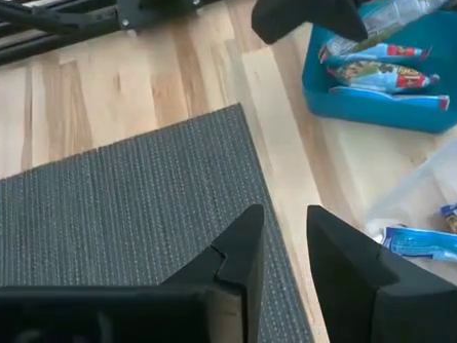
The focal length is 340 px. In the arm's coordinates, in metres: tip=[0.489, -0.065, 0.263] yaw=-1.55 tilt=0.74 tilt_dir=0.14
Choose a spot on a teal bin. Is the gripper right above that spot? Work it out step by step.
Teal bin: at (450, 31)
Where the gripper would land: (293, 269)
Gap right in the picture ≈ 0.192 m
Gap up in the picture ≈ 0.256 m
Picture right, in the arm's axes = (cos(yaw), sin(yaw)) = (cos(-1.55), sin(-1.55)) = (0.021, -1.000)
Picture up, in the arm's axes = (-sin(yaw), cos(yaw)) = (1.000, 0.021)
Move = gap right × picture right + gap up × picture up = 0.192 × (0.021, -1.000) + 0.256 × (1.000, 0.021) = (0.260, -0.187) m
New position = tip + move = (0.489, -0.065) + (0.260, -0.187) = (0.749, -0.252) m
Length of the move = √(0.260² + (-0.187)²) = 0.320 m
Lined up (within 0.02 m)? 0.320 ≥ 0.02, so no
